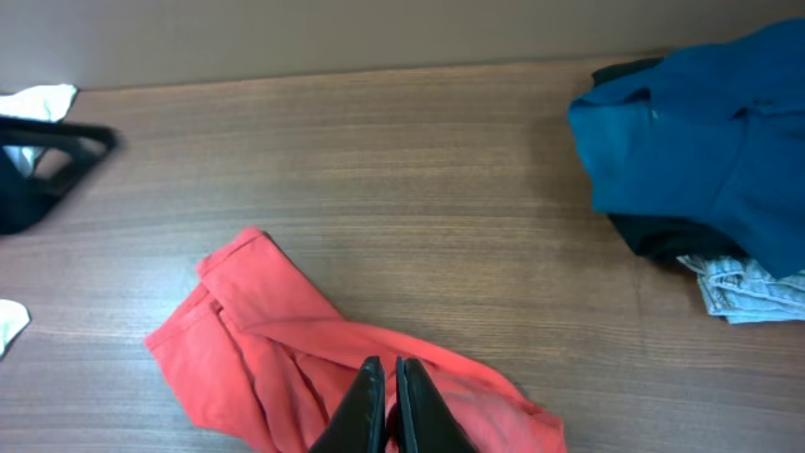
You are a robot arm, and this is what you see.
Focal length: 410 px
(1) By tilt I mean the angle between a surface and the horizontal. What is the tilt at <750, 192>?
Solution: about 13 deg
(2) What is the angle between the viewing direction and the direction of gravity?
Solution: about 27 deg
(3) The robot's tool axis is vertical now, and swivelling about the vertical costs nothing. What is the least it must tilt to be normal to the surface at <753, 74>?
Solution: about 19 deg
